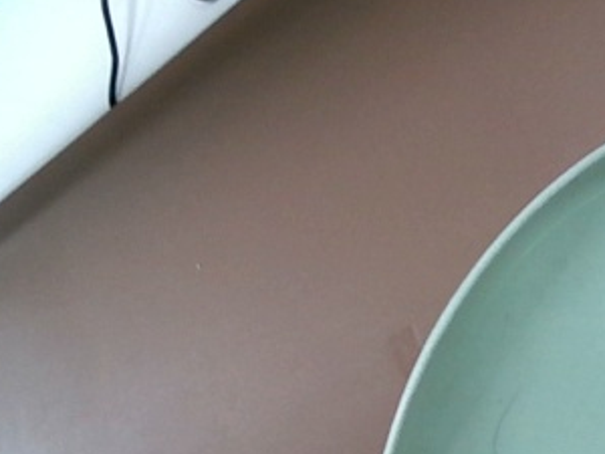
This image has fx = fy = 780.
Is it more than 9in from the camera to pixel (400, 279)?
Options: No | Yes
Yes
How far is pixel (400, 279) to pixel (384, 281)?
1.3cm
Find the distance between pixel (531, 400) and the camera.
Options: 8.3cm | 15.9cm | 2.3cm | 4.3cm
15.9cm
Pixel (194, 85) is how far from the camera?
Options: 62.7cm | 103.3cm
62.7cm
